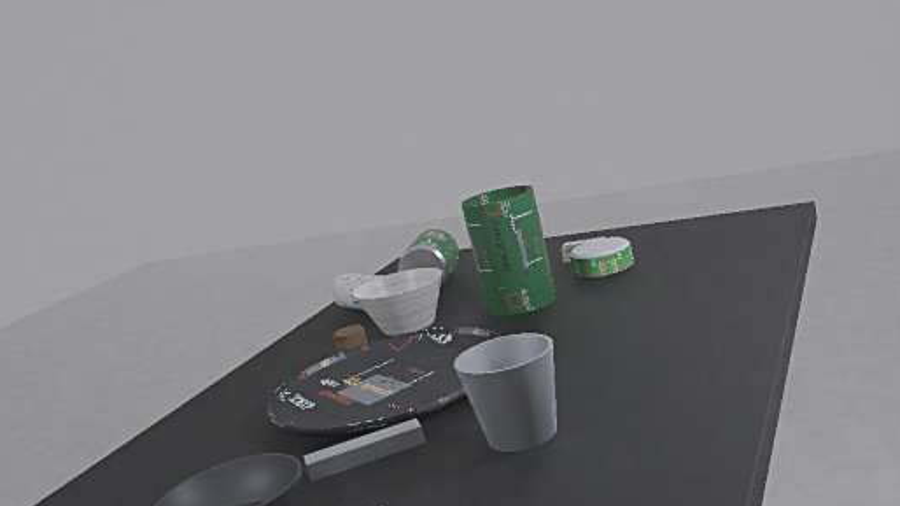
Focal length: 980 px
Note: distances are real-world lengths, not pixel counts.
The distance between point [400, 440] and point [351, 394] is 0.191 m.
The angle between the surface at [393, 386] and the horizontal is 0°.
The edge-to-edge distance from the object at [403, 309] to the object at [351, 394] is 0.048 m.
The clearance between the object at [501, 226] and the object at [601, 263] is 0.051 m.
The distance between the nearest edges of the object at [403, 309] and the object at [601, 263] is 0.179 m.
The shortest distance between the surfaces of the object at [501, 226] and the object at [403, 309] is 0.047 m.
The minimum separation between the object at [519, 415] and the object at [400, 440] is 0.062 m.
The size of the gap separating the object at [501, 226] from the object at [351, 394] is 0.083 m.
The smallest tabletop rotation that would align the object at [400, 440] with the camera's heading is 79°.
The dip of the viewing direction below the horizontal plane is 12°.
